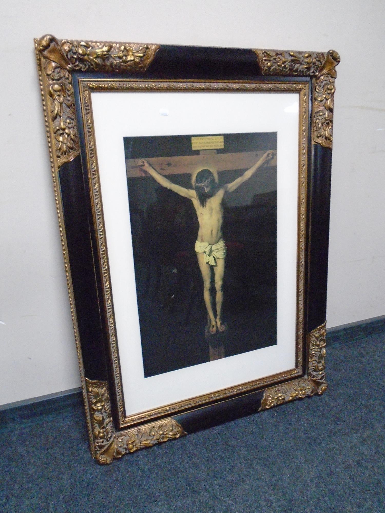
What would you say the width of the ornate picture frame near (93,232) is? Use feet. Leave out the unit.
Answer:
2.4
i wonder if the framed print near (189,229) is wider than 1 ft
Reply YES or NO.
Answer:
YES
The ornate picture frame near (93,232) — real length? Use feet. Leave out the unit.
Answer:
3.5
